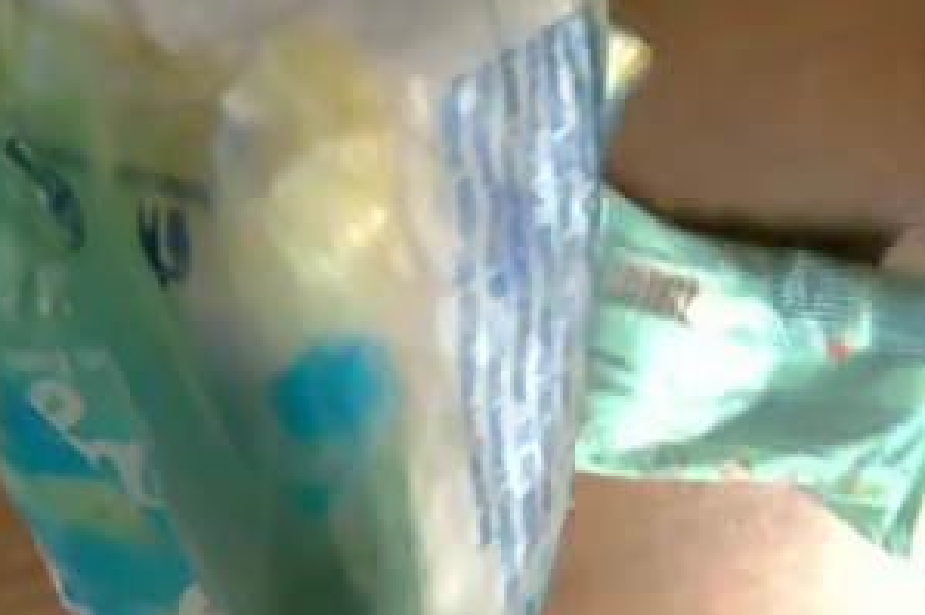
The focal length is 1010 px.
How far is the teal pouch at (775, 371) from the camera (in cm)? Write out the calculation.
Physical size: about 6.5 cm
Edges: (749, 480), (804, 254)
Apparent size = sqrt((804 - 749)^2 + (480 - 254)^2) = 233 px
Depth = focal length * physical size / apparent size = 1010 * 6.5 / 233 = 28.2 cm
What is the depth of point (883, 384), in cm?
27.4
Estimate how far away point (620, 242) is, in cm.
27.4
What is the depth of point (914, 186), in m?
0.299
